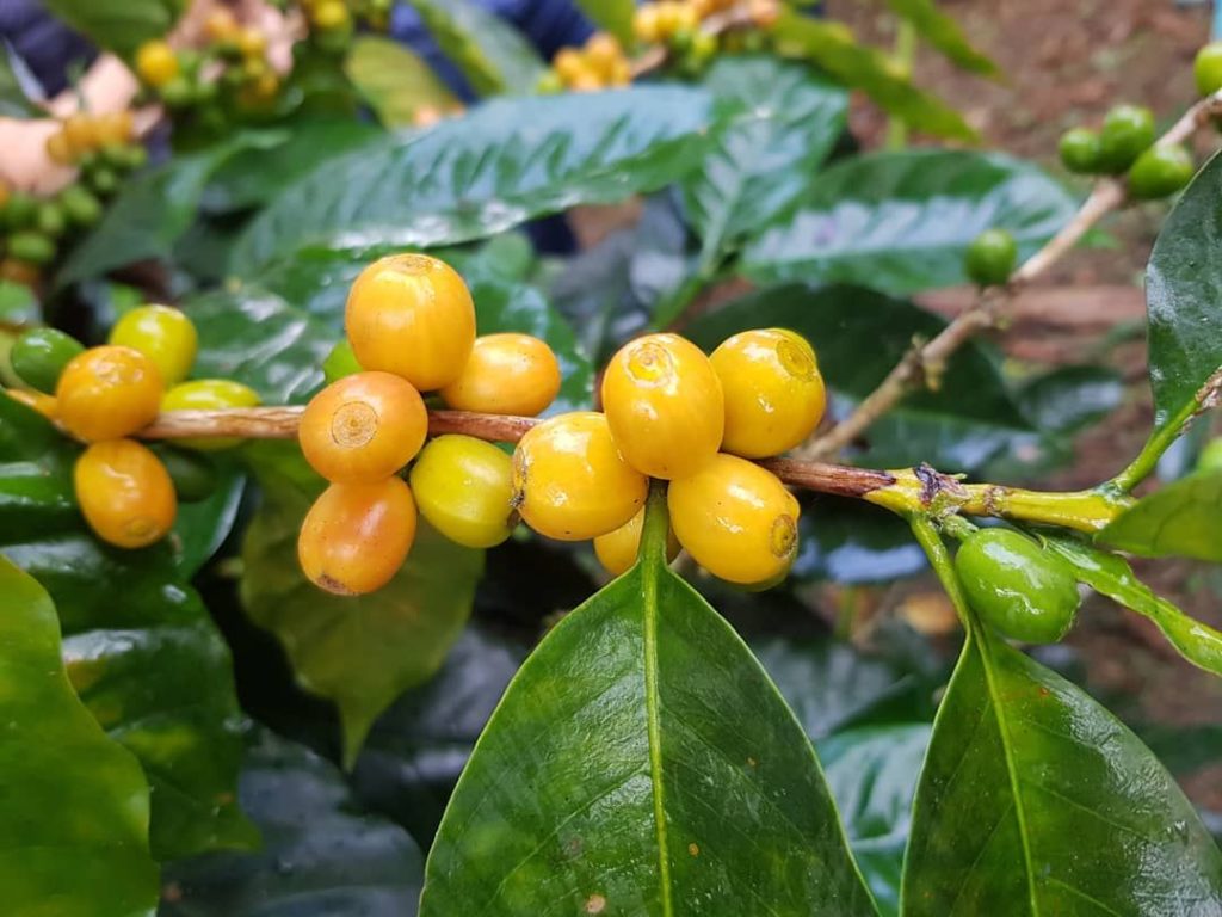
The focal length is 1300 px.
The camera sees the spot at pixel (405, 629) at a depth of 22 cm.
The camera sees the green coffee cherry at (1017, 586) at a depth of 13 cm.
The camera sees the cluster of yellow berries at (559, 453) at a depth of 14 cm.
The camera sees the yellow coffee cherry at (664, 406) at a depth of 13 cm.
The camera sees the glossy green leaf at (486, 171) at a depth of 26 cm.
